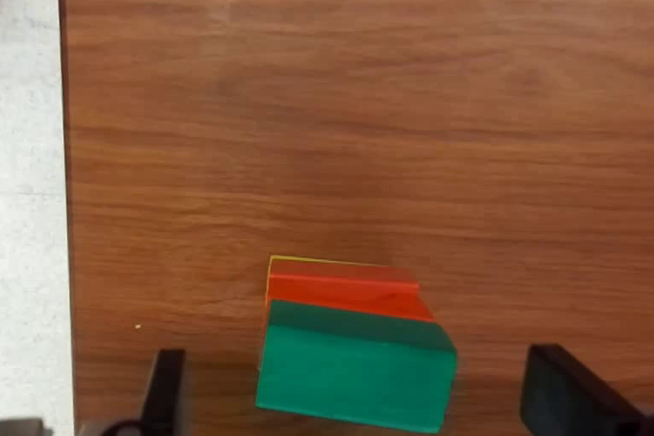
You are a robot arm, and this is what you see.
<question>Width across the green block at pixel <357, 366>, please.
Options: 6 cm | 4 cm | 9 cm</question>
<answer>4 cm</answer>
<question>What's the span of the green block at pixel <357, 366> along its longest direction?
Options: 3 cm | 7 cm | 10 cm | 4 cm</question>
<answer>7 cm</answer>
